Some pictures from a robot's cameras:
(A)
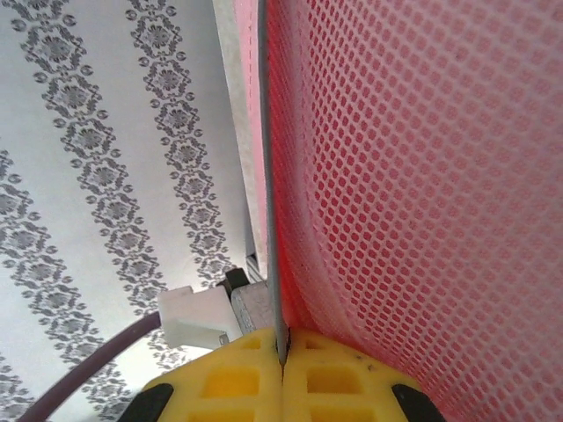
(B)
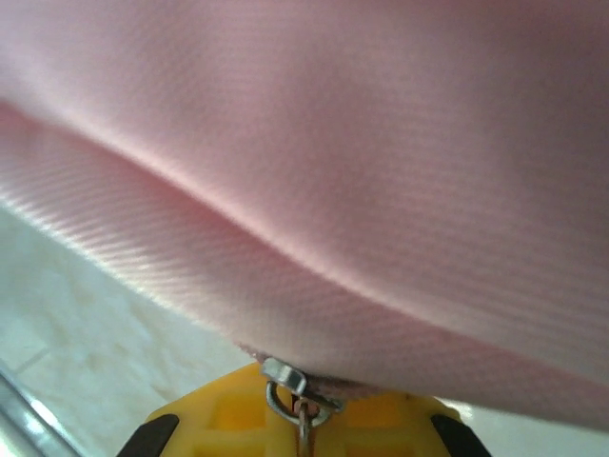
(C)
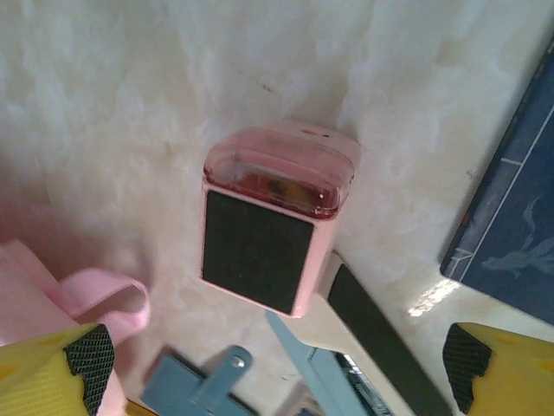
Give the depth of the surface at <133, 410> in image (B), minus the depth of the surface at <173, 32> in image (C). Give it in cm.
3.3 cm

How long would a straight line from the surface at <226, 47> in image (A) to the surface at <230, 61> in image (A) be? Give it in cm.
about 1.9 cm

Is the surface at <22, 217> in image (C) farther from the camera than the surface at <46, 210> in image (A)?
no

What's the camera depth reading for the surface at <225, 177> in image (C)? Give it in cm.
about 12.5 cm

